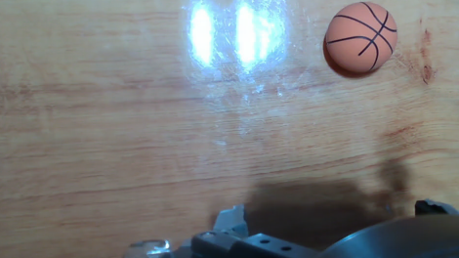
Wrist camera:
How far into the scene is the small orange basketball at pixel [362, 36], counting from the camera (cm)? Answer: 36.5
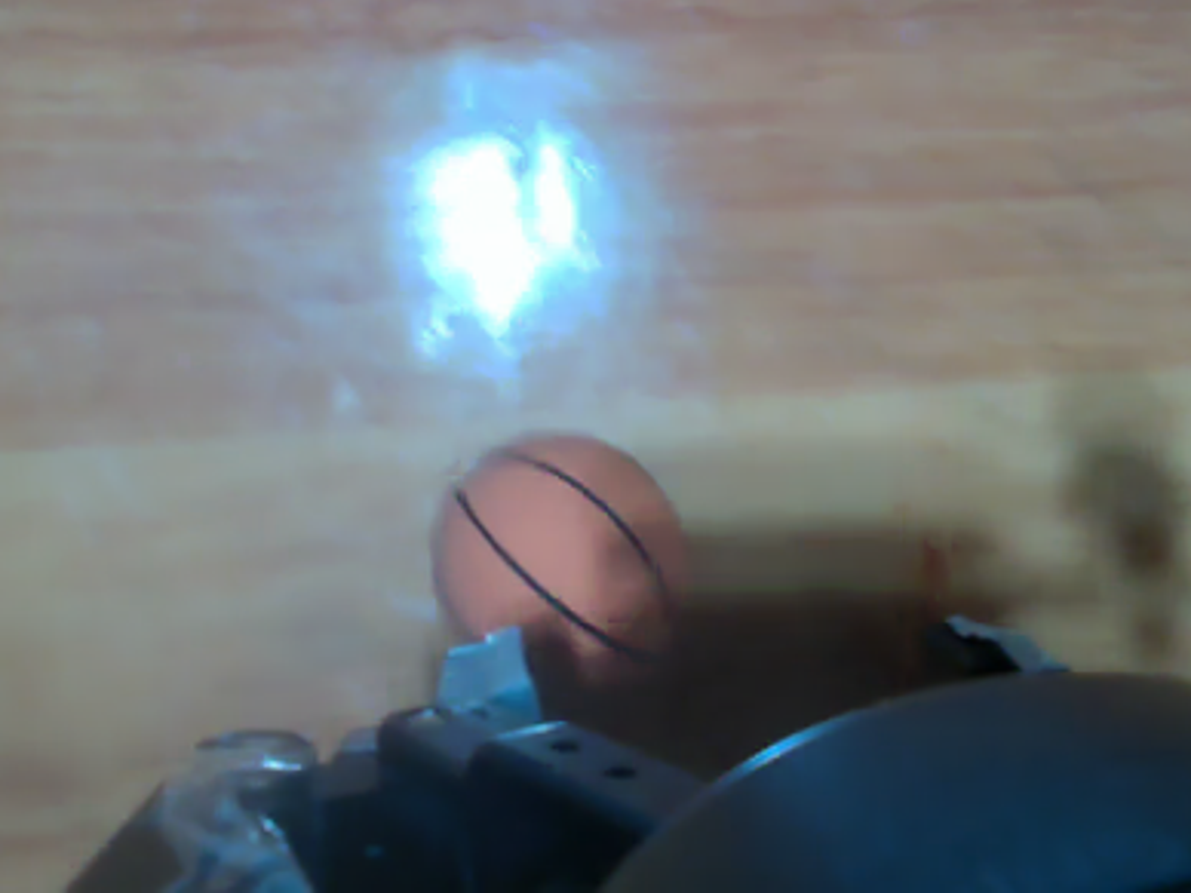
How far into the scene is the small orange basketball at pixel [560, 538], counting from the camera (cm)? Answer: 36.4
